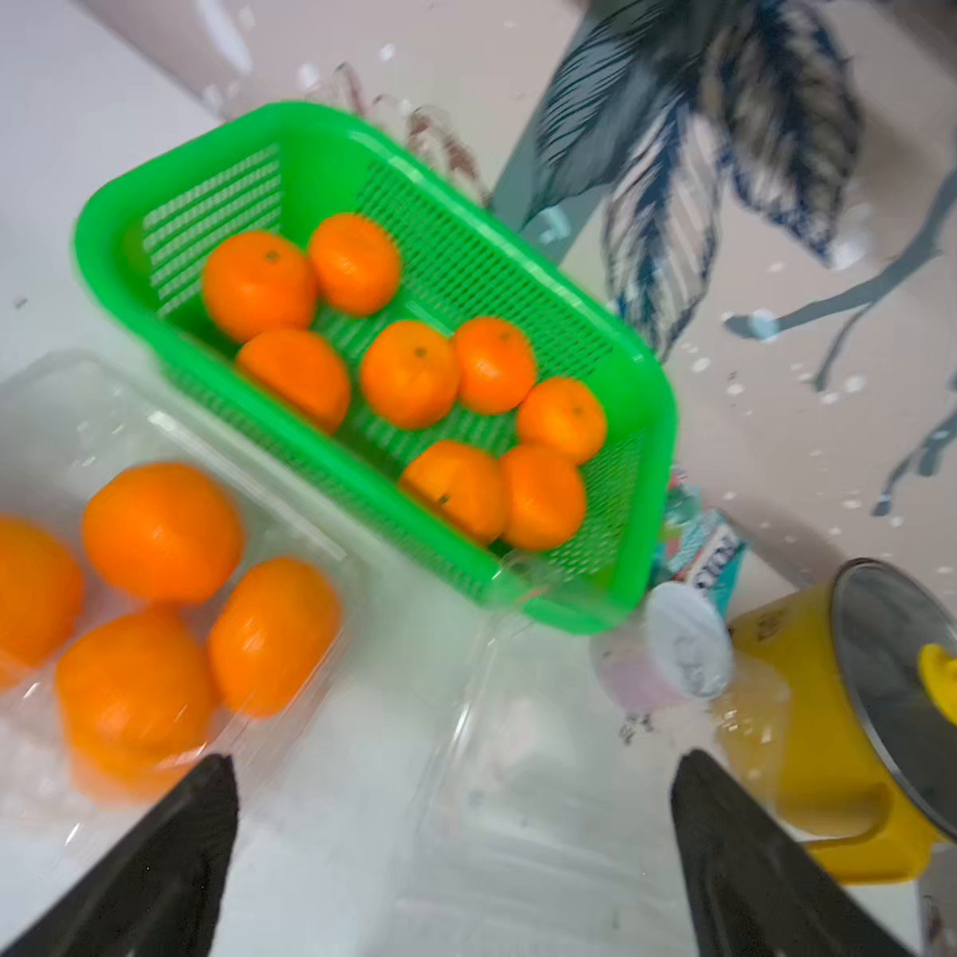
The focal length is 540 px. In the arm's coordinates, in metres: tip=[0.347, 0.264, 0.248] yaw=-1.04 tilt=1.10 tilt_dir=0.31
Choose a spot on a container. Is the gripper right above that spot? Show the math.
Container: at (903, 772)
Where the gripper would land: (276, 826)
Offset right in the picture ~ 0.332 m
Offset up in the picture ~ 0.028 m
Picture right, in the arm's axes = (cos(yaw), sin(yaw)) = (cos(-1.04), sin(-1.04)) = (0.506, -0.862)
Picture up, in the arm's axes = (-sin(yaw), cos(yaw)) = (0.862, 0.506)
Move = offset right * picture right + offset up * picture up = 0.332 * (0.506, -0.862) + 0.028 * (0.862, 0.506) = (0.192, -0.272) m
New position = tip + move = (0.347, 0.264) + (0.192, -0.272) = (0.539, -0.008) m
Distance to move = sqrt(0.192**2 + (-0.272)**2) = 0.333 m
Lined up (within 0.02 m)? 0.333 >= 0.02, so no
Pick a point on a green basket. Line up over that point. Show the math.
Green basket: at (297, 164)
Where the gripper would land: (276, 826)
Offset right in the picture ~ -0.070 m (measured parallel to the ground, though from here the point appears right of the landing spot)
Offset up in the picture ~ 0.398 m
Picture right, in the arm's axes = (cos(yaw), sin(yaw)) = (cos(-1.04), sin(-1.04)) = (0.506, -0.862)
Picture up, in the arm's axes = (-sin(yaw), cos(yaw)) = (0.862, 0.506)
Move = offset right * picture right + offset up * picture up = -0.070 * (0.506, -0.862) + 0.398 * (0.862, 0.506) = (0.308, 0.262) m
New position = tip + move = (0.347, 0.264) + (0.308, 0.262) = (0.655, 0.526) m
Distance to move = sqrt(0.308**2 + 0.262**2) = 0.404 m
Lined up already (within 0.02 m)? 0.404 >= 0.02, so no
